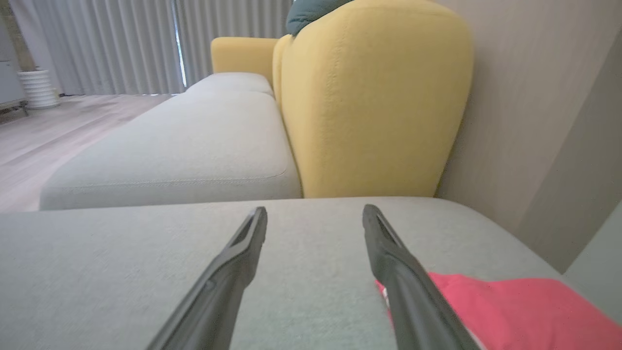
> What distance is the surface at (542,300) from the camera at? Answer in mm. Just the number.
221
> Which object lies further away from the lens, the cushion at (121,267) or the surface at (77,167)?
surface at (77,167)
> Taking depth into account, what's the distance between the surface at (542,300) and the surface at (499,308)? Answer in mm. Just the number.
53
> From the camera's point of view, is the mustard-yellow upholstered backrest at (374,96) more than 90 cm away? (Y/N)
N.
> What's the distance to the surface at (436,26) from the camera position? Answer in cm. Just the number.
38.3
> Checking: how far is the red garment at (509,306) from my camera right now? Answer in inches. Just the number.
8.5
